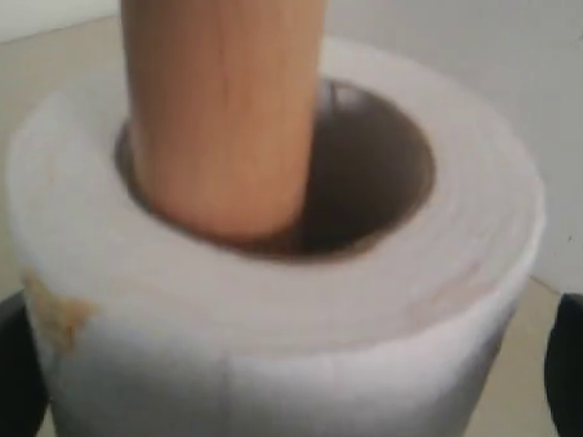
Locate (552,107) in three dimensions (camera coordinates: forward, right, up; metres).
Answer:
(0.398, 0.166, 0.071)

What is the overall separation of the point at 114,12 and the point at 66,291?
0.699 meters

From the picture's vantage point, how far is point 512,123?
16.74 inches

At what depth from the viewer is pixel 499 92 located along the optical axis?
422 mm

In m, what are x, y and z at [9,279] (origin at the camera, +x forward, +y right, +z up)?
(0.418, -0.179, -0.038)

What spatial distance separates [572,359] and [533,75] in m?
0.341

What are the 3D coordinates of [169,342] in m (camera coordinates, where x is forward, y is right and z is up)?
(0.068, -0.013, -0.013)

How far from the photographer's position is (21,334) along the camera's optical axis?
9.4cm

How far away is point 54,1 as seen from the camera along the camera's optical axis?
2.147 ft

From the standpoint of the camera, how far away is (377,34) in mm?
481

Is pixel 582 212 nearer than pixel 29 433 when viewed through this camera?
No

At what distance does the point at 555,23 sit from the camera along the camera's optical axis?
372 millimetres

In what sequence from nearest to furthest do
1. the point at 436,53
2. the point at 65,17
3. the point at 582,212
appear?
the point at 582,212
the point at 436,53
the point at 65,17

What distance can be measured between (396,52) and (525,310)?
392 mm

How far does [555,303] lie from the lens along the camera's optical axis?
436 mm

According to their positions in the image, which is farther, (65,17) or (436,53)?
(65,17)

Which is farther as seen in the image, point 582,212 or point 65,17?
point 65,17

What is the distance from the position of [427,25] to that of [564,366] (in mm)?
383

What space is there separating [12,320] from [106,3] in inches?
26.37

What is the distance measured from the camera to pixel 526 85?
40.4cm

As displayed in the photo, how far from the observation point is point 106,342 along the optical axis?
69mm

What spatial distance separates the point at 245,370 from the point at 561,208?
0.407m

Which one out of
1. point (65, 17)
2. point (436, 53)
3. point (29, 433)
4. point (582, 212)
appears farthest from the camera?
point (65, 17)
